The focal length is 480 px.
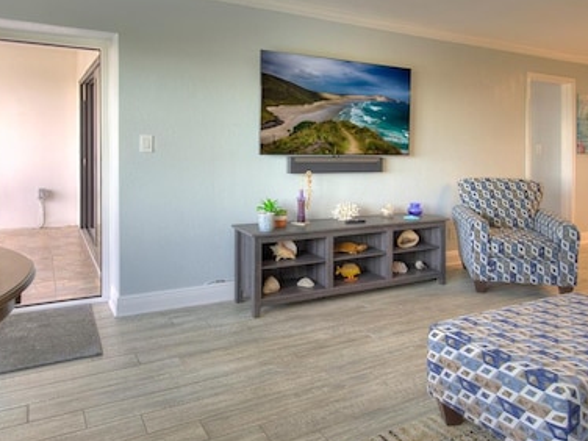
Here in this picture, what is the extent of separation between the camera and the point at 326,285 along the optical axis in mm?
3692

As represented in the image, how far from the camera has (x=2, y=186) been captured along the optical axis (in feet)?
22.1

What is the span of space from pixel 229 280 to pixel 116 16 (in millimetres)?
2052

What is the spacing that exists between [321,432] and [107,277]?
7.69 ft

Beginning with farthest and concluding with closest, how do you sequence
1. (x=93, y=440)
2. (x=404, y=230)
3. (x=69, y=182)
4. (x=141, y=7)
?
(x=69, y=182)
(x=404, y=230)
(x=141, y=7)
(x=93, y=440)

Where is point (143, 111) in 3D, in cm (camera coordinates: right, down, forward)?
(-105, -77, 338)

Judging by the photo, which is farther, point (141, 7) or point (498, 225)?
point (498, 225)

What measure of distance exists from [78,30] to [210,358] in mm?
2281

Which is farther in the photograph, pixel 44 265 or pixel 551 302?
pixel 44 265

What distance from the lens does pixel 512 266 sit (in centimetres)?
376

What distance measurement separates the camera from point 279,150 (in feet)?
12.7

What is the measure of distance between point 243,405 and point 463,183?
3114 millimetres

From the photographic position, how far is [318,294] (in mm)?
3625

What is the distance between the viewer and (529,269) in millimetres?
3729

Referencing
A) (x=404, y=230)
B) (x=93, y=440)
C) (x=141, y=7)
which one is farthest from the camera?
(x=404, y=230)

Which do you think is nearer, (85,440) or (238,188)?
(85,440)

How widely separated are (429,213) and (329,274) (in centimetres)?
155

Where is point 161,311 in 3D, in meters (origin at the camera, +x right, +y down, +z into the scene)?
(-0.94, 0.65, 3.52)

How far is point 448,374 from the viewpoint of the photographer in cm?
192

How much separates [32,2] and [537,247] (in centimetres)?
394

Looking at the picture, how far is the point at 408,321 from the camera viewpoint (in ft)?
10.7

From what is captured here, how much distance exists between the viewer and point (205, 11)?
3513 millimetres

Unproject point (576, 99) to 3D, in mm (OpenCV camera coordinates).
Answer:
(3443, -1480, 5647)
